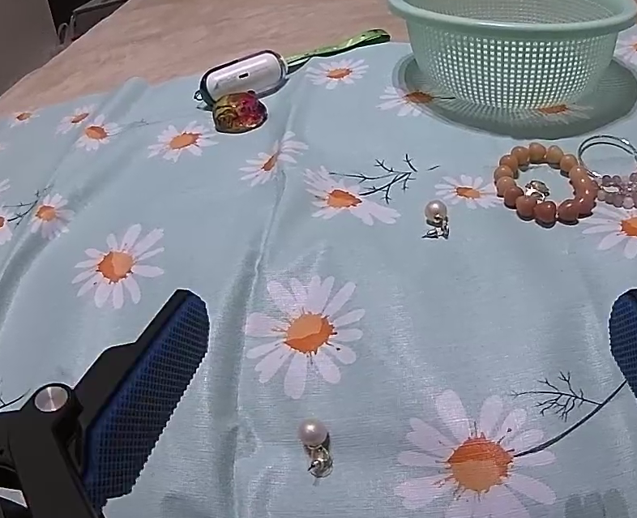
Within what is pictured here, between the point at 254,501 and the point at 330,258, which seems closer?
the point at 254,501

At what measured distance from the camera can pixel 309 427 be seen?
0.202m

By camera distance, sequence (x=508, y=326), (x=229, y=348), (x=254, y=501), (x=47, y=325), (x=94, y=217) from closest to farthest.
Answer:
(x=254, y=501) < (x=508, y=326) < (x=229, y=348) < (x=47, y=325) < (x=94, y=217)

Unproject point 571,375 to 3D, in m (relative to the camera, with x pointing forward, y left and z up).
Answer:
(0.185, -0.101, -0.053)

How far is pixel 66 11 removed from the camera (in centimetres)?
194.5

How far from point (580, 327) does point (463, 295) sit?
0.057 meters

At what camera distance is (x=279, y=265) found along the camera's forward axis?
0.264 m

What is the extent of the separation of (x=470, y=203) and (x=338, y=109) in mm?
159

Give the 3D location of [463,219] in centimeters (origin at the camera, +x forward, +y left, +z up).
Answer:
(26.5, -7.9, 2.1)

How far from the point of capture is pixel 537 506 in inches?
6.22

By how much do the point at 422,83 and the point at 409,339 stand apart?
0.259 metres

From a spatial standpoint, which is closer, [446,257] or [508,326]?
[508,326]

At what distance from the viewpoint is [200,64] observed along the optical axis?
0.546m

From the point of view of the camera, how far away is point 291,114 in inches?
15.07

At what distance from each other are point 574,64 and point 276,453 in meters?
0.307

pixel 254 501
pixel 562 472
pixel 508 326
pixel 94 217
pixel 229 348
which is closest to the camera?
pixel 562 472

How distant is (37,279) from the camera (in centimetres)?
29.0

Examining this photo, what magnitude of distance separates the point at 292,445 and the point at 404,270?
0.102m

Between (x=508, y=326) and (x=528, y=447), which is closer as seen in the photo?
(x=528, y=447)

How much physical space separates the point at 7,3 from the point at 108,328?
2.190 meters

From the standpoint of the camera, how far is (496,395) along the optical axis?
0.190 metres

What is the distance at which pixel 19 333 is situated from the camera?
0.856 ft

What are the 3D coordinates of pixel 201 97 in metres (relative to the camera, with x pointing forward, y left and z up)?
(0.452, 0.115, 0.148)
